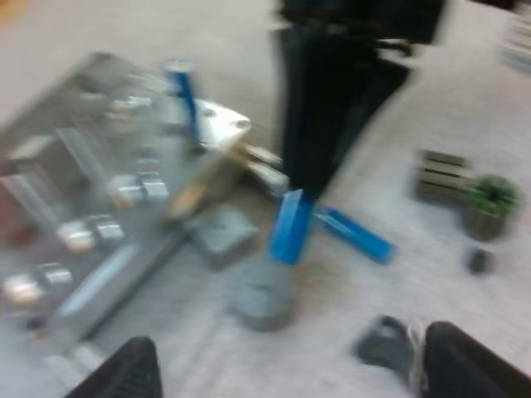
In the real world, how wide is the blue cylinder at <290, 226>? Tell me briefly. The blue cylinder at <290, 226>: about 1.6 centimeters.
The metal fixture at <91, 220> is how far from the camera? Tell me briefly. 38.1 centimeters, roughly.
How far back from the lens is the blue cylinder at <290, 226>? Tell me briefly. I'd say 24.3 centimeters.
